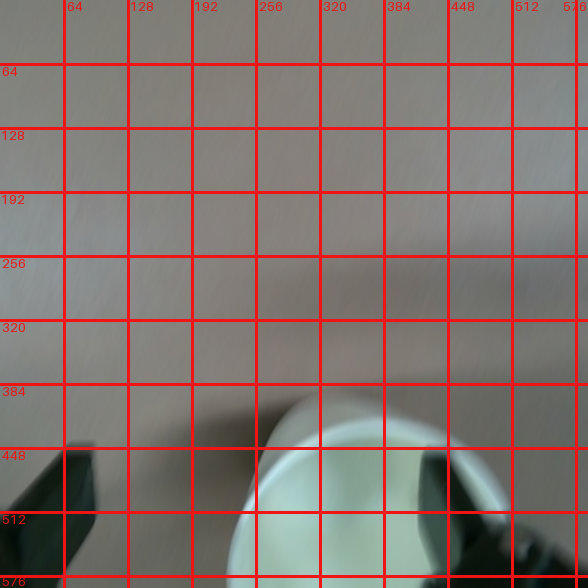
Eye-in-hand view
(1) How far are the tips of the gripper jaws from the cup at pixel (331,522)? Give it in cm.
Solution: 7.0 cm
